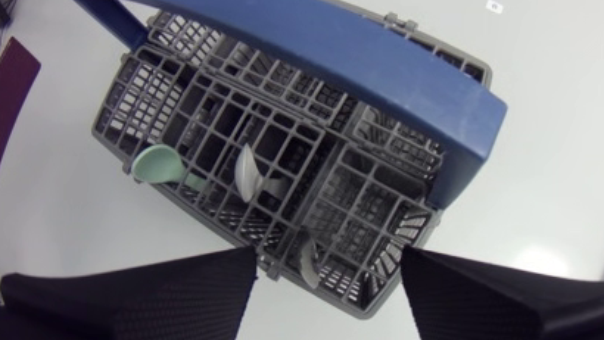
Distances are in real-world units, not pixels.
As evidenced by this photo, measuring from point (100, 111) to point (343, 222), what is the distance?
180 millimetres

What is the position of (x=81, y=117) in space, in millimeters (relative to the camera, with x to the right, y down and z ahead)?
(-289, -67, 365)

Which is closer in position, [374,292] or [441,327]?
[441,327]

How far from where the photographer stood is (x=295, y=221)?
16.2 centimetres

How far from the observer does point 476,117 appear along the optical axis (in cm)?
6.6

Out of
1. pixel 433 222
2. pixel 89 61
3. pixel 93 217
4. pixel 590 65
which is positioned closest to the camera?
pixel 433 222

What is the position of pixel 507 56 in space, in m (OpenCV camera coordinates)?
(0.196, -0.111, 0.266)

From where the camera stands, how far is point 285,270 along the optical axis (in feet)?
0.513

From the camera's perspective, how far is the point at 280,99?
6.74 inches

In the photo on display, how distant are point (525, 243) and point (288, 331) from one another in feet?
0.719

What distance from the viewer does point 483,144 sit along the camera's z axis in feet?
0.215

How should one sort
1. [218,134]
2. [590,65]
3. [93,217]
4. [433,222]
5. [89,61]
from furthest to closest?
1. [89,61]
2. [93,217]
3. [590,65]
4. [218,134]
5. [433,222]

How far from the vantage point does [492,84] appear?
26.5 centimetres

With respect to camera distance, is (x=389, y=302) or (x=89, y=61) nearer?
(x=389, y=302)

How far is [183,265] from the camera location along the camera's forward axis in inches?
2.98

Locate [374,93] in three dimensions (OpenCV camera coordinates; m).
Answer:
(0.015, -0.016, 0.068)

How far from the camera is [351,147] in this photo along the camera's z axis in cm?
15.9

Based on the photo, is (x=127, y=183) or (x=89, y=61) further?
(x=89, y=61)

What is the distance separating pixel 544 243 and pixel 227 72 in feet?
0.931

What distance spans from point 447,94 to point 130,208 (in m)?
0.337

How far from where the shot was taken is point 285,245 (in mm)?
161

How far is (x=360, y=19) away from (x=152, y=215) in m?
0.305

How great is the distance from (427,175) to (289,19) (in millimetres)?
106
